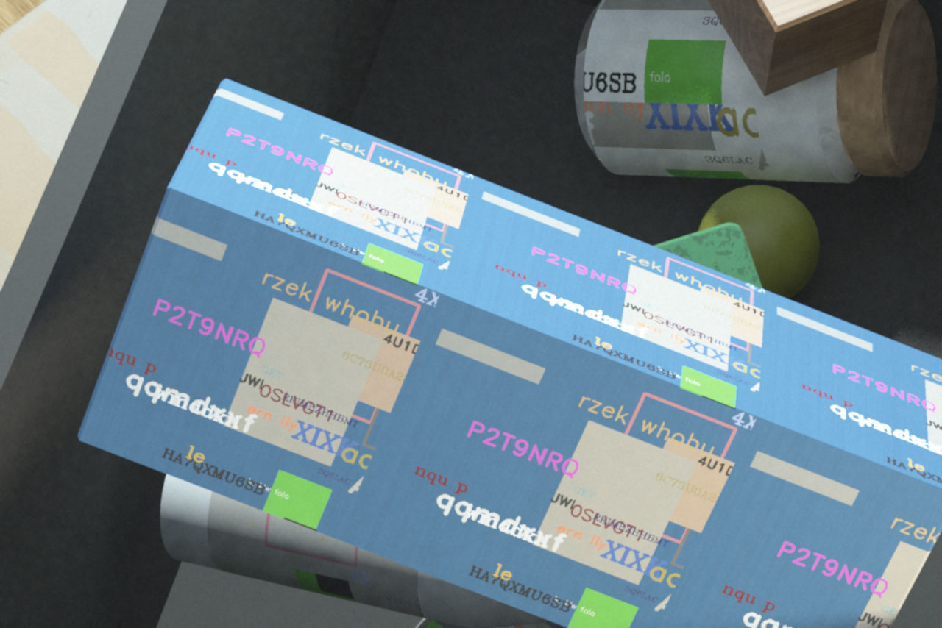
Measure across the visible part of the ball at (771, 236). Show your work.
True size ≈ 3.8 cm
Endpoints: (724, 194), (813, 273)
Apparent size = √((813 − 724)² + (273 − 194)²) = 119 px
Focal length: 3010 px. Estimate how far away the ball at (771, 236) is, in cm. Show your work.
Depth = focal length × true size / apparent size = 3010 × 3.8 / 119 = 96.1 cm
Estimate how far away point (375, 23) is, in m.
1.032
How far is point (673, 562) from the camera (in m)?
0.706
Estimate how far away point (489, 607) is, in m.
0.829
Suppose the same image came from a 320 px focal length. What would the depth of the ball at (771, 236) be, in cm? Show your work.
Depth = focal length × true size / apparent size = 320 × 3.8 / 119 = 10.2 cm
